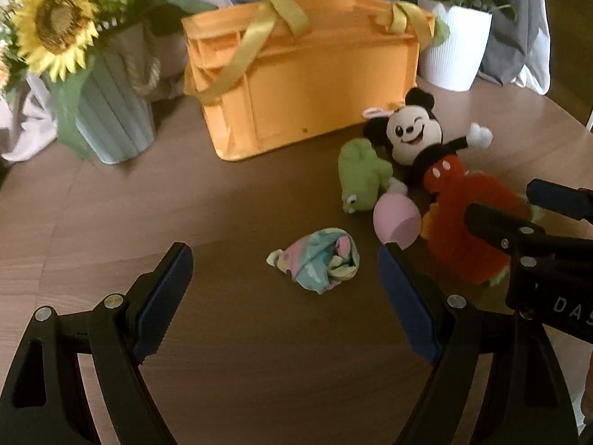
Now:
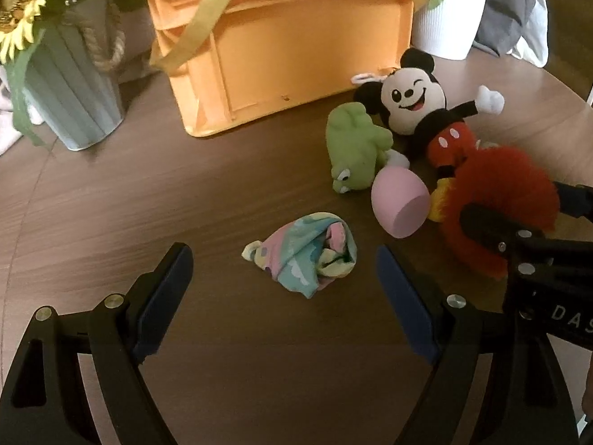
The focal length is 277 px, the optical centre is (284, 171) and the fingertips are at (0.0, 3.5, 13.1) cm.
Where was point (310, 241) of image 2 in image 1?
[323, 249]
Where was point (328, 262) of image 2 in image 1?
[336, 265]
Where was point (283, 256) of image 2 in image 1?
[301, 261]
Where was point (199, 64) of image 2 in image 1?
[231, 97]
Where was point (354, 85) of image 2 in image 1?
[364, 118]
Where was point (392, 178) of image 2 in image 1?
[391, 202]
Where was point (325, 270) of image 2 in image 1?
[334, 272]
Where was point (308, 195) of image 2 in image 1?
[322, 214]
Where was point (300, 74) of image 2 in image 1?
[318, 109]
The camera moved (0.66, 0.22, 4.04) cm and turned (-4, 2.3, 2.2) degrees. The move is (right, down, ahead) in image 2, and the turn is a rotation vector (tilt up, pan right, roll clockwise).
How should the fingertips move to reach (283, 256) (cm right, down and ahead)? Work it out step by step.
In image 1: (301, 261)
Lens distortion: small
Without the rotation = (301, 261) rotated by (4, -2.3, -2.2) degrees = (293, 239)
Parallax in y = 239 - 256 = -17 px
Pixels from centre = 239 - 171 = 68 px
Depth = (focal length * move down - pixels from centre * move ahead) / parallax = (277 * 0.22 - 68 * 4.04) / (-17) = (60.94 - 274.72) / (-17) = -213.78 / (-17) = 12.6 cm
Right of the camera = (x - centre x) * depth / focal length = (283 - 284) * 12.6 / 277 = 0.0 cm
Down from the camera = (y - centre y) * depth / focal length = (256 - 171) * 12.6 / 277 = 3.9 cm
Offset = (right, down, depth) - fingertips = (0.0, 3.9, 12.6) - (0.0, 3.5, 13.1) = (0.0, 0.4, -0.5) cm
Is that point where the fingertips would close? yes
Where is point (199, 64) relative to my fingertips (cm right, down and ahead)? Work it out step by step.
In image 1: (231, 97)
Lens distortion: too large to triangulate
Depth ≈ 20.3 cm
Right of the camera ≈ -6.9 cm
Down from the camera ≈ -8.6 cm
Offset = (right, down, depth) - fingertips = (-6.9, -8.6, 20.3) - (0.0, 3.5, 13.1) = (-6.9, -12.1, 7.2) cm
Is that point where the fingertips would close? no
